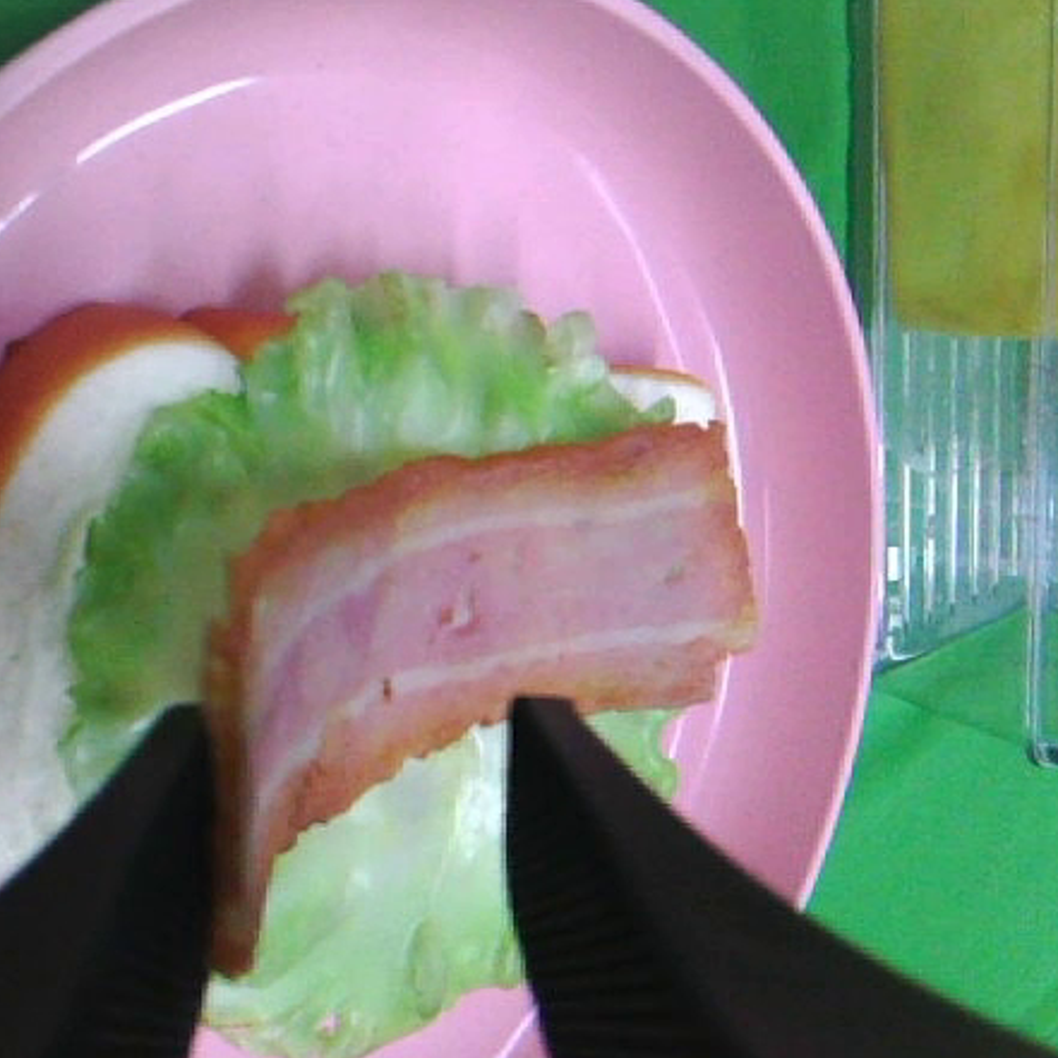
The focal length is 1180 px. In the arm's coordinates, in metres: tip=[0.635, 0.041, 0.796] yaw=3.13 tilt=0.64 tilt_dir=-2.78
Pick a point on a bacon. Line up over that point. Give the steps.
Bacon: at (485, 603)
Spot straight below the gripper: (299, 751)
Gap right in the image ≈ 0.047 m
Gap up in the image ≈ 0.006 m
Image right, in the arm's axes = (cos(yaw), sin(yaw)) = (cos(3.13), sin(3.13)) = (-1.000, 0.012)
Image up, in the arm's axes = (-sin(yaw), cos(yaw)) = (-0.012, -1.000)
Move = gap right · image right + gap up · image up = 0.047 · (-1.000, 0.012) + 0.006 · (-0.012, -1.000) = (-0.047, -0.005) m
Target = tip + move = (0.635, 0.041) + (-0.047, -0.005) = (0.588, 0.036) m
Length of the move = √((-0.047)² + (-0.005)²) = 0.047 m
Already lined up (within 0.02 m)? 0.047 ≥ 0.02, so no
